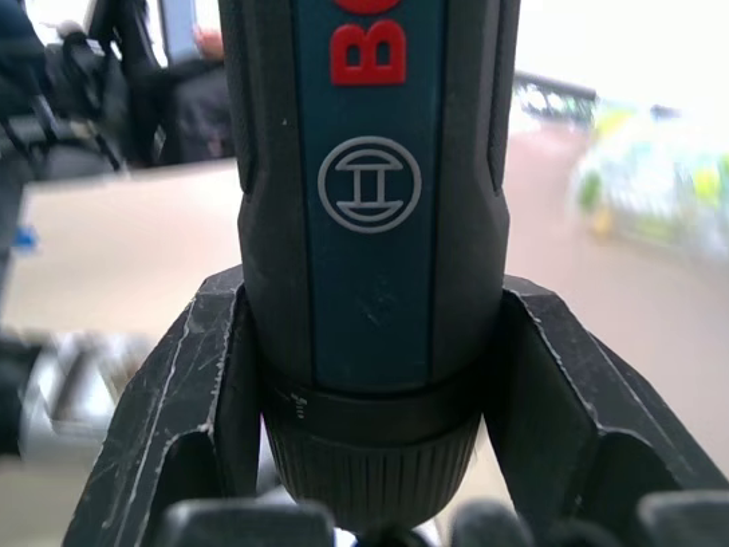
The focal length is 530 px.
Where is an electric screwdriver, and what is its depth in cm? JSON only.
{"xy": [371, 14], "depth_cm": 5.6}
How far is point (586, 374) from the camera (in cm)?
6.1
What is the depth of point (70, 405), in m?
0.211
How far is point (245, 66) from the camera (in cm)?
6.1
